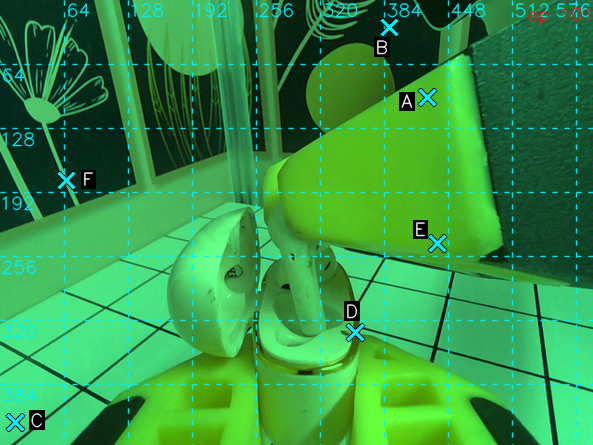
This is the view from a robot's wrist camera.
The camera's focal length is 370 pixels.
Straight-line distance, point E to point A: 2.4cm.
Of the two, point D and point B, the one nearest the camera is point D.
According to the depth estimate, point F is 51.4cm from the camera.
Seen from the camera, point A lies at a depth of 6.0cm.
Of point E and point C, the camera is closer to point E.
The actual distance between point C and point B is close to 72.0cm.
